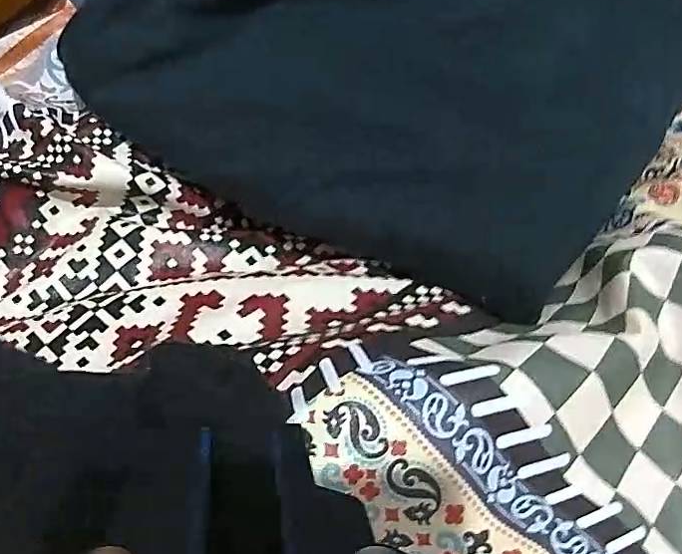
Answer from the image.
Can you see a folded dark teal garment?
yes

